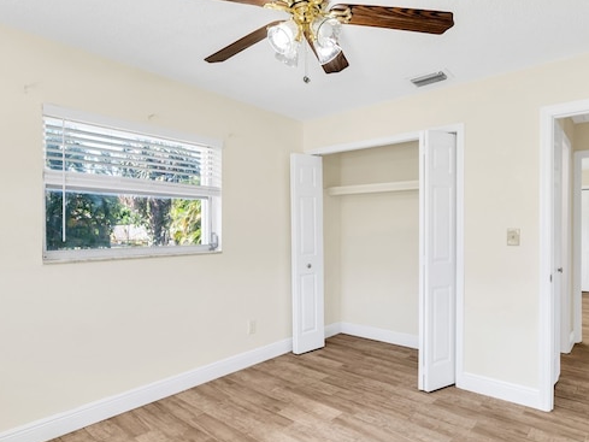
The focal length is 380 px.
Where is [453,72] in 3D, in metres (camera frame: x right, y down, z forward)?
(1.23, -1.14, 2.94)

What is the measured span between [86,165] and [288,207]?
1999 millimetres

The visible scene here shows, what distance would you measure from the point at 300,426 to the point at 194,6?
2.63 meters

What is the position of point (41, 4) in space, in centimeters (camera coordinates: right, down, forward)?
(-135, -115, 204)

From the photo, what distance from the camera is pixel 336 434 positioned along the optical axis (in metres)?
2.39

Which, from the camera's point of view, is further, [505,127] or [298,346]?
[298,346]

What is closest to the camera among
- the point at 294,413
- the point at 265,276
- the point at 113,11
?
the point at 113,11

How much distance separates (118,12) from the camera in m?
2.11

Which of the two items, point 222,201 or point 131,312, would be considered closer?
point 131,312

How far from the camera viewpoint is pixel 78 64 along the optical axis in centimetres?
256

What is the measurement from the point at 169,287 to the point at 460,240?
242 centimetres

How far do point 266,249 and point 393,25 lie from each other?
2499 mm

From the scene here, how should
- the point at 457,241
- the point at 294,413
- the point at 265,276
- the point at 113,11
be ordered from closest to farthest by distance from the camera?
the point at 113,11 < the point at 294,413 < the point at 457,241 < the point at 265,276

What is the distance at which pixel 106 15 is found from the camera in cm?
214

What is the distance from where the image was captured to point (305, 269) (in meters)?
4.00

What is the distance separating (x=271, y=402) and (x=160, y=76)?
8.78 ft

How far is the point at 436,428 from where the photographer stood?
2.44 m

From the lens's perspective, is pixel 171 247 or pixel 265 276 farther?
pixel 265 276

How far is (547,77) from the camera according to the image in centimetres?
277

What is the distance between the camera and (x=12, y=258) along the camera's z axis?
224 cm

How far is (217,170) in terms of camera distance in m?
3.41

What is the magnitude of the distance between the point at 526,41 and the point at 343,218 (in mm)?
2694

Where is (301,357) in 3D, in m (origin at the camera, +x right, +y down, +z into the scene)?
(0.07, 1.41, 3.85)
